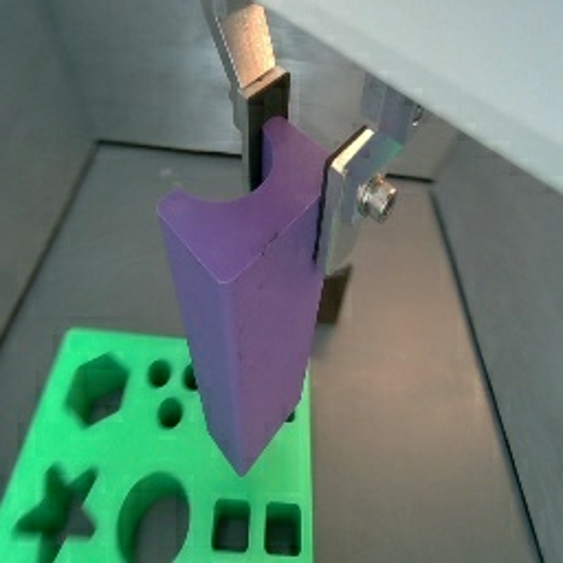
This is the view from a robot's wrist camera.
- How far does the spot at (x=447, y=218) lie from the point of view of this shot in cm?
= 51.2
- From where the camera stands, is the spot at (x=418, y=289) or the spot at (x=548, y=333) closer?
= spot at (x=548, y=333)
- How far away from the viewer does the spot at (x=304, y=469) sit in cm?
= 27.9
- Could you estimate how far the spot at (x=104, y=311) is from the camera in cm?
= 39.5
